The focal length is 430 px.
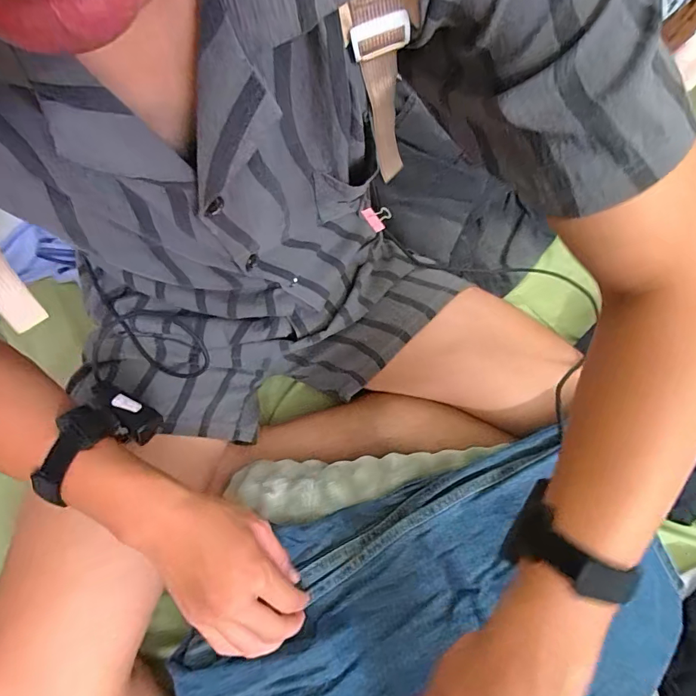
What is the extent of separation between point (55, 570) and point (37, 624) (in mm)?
41

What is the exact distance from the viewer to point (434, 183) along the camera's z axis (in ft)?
2.198

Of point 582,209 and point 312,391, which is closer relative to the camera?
point 582,209

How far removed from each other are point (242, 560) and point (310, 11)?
0.363 meters

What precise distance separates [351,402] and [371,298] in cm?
14.4

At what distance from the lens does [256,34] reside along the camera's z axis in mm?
189

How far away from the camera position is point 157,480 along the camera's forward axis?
0.366 meters

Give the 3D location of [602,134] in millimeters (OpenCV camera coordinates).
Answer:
(135, -113, 228)

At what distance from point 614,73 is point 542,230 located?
1.973ft

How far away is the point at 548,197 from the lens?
26.8 centimetres

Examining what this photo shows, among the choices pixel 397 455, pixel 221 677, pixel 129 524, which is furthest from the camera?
pixel 397 455

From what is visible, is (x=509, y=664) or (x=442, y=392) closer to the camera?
(x=509, y=664)

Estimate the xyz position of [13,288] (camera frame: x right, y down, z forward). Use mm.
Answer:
(-247, -44, 318)

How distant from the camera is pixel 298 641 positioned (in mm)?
404

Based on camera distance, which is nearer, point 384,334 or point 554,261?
point 384,334

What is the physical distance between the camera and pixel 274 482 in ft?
1.625

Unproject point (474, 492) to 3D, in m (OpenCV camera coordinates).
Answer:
(0.134, 0.152, 0.455)

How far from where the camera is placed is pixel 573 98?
0.742 feet

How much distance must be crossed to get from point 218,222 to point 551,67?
22.1 centimetres

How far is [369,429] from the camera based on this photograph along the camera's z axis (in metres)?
0.558

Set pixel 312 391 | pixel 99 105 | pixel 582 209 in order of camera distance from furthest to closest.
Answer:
pixel 312 391 → pixel 582 209 → pixel 99 105

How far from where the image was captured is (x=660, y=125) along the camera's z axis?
227 millimetres

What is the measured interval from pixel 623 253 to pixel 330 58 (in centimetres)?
21.5
